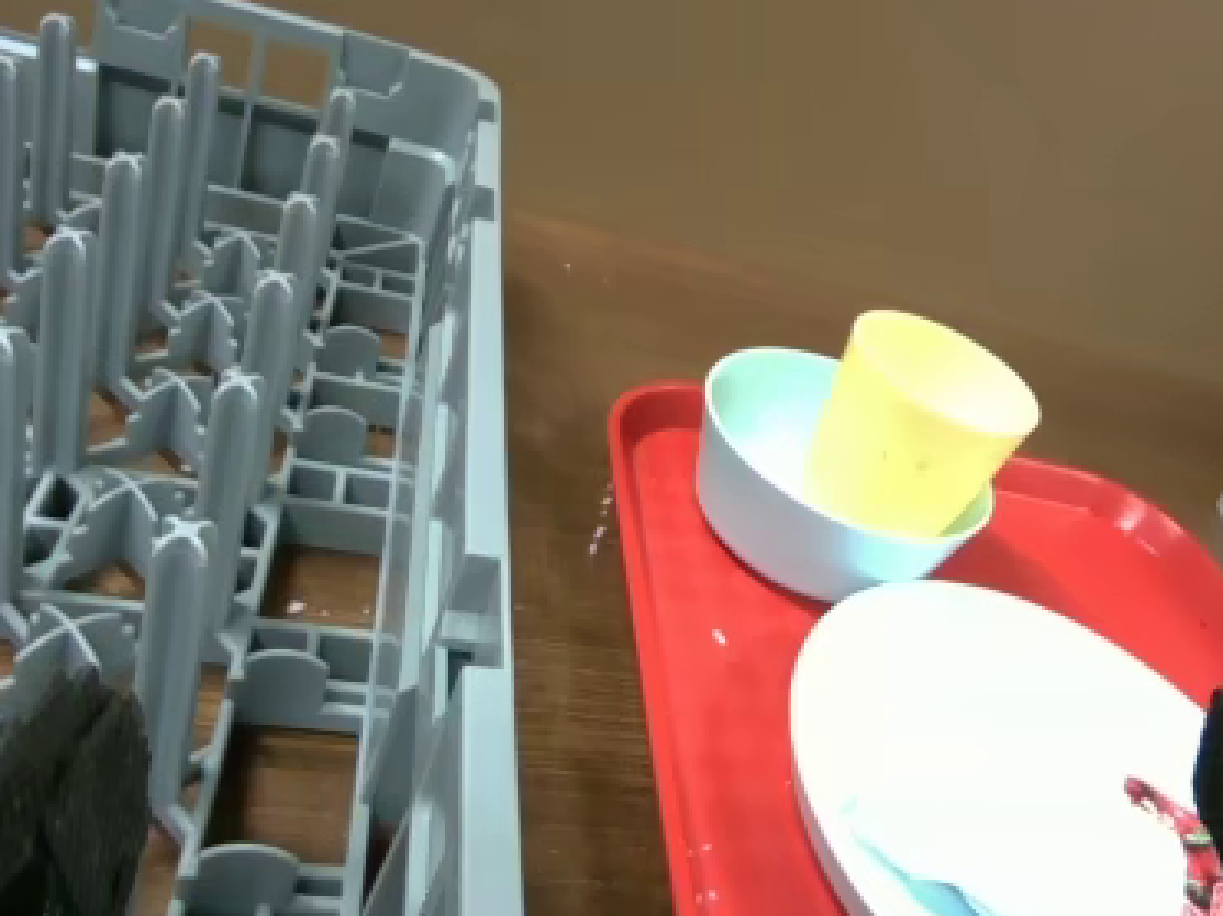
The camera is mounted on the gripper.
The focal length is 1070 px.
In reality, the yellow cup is 6.5 cm wide.
